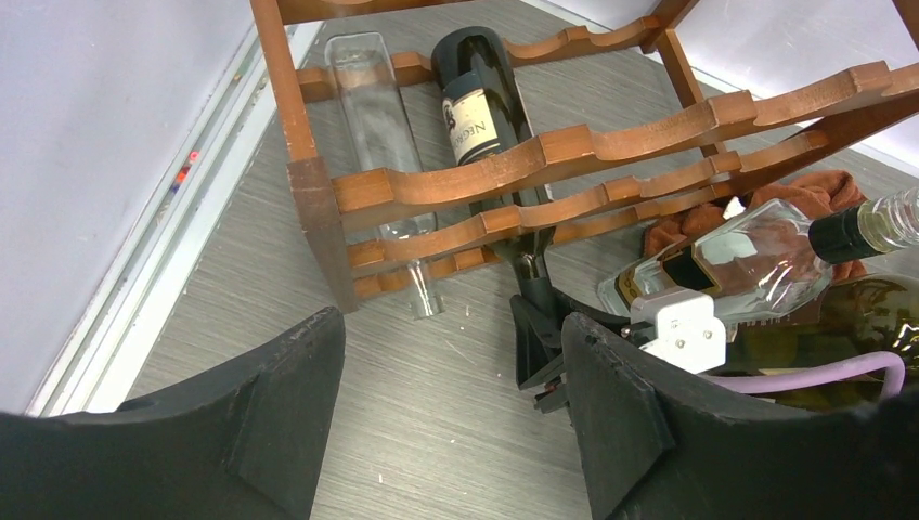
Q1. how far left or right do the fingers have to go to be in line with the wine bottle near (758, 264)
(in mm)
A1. 191 mm right.

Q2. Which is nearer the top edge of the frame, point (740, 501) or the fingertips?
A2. The fingertips.

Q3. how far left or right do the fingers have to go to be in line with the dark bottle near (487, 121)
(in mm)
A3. 27 mm right.

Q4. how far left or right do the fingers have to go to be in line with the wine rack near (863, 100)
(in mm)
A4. 230 mm right.

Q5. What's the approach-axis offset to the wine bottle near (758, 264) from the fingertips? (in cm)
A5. 10.5 cm.

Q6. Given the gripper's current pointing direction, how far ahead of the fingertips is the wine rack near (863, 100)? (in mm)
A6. 155 mm.

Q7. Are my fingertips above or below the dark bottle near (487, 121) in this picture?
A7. Below.

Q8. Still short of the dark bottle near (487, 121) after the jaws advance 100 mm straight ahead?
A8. Yes.

